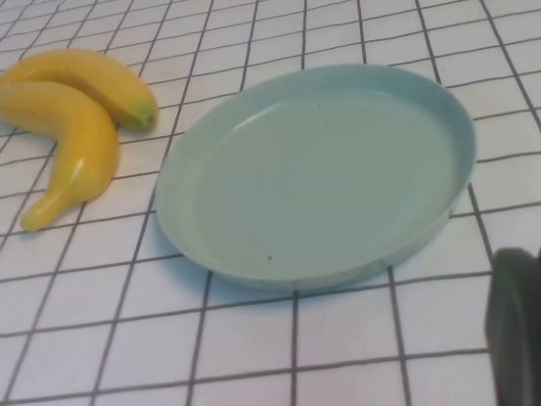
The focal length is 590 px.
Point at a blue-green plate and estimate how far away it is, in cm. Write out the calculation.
Location: (313, 172)
Edge pixels: (160, 222), (475, 135)
Span in the image = sqrt((475 - 160)**2 + (222 - 135)**2) = 327 px
True span ~ 17.9 cm
Distance = focal length * true span / span in the image = 590 * 17.9 / 327 = 32.3 cm
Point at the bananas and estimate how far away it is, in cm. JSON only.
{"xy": [73, 122], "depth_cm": 38.9}
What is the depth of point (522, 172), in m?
0.313
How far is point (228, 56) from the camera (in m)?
0.485
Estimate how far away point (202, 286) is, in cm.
30.3
